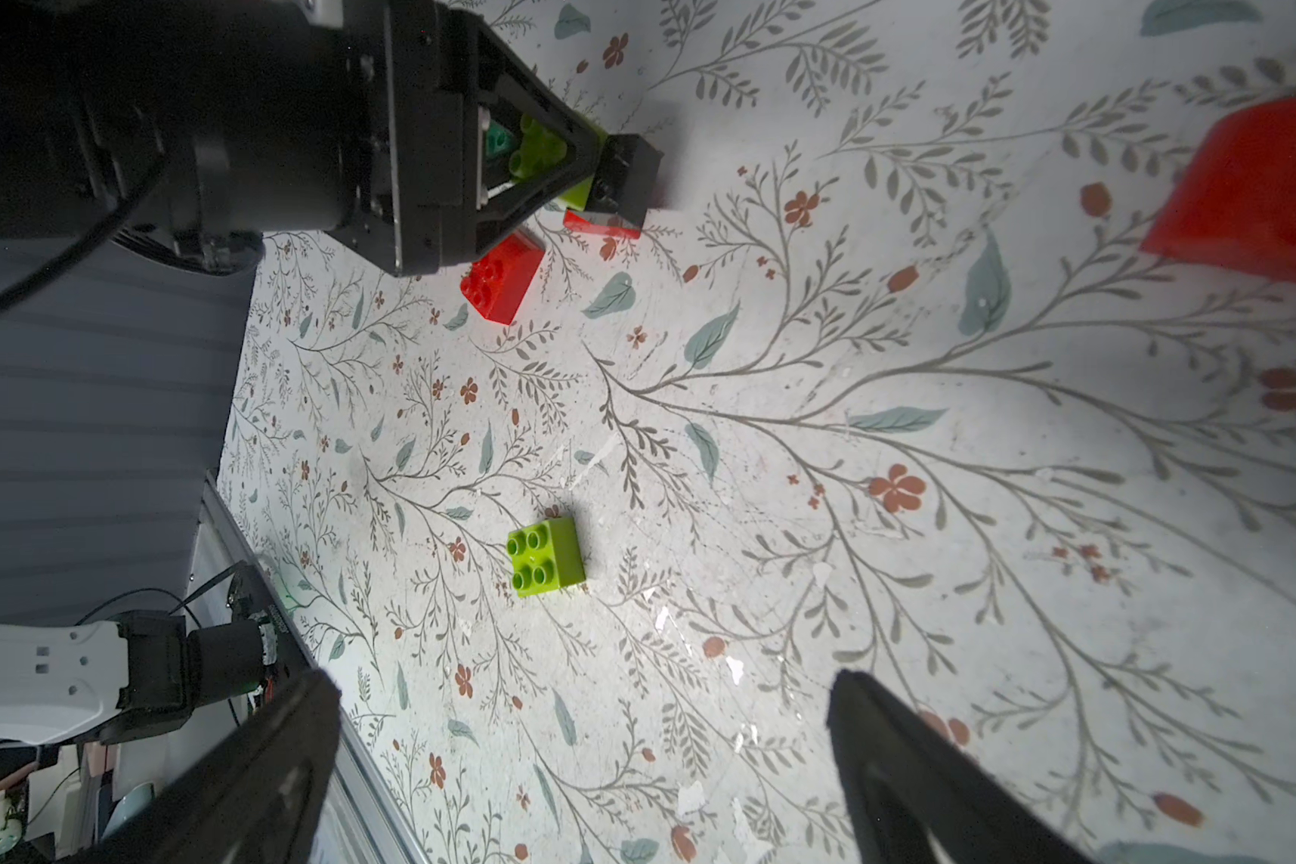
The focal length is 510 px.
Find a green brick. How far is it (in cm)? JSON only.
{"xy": [544, 548], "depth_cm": 25.5}
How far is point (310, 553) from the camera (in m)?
0.466
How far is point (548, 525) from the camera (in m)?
0.257
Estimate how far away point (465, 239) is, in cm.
16.9
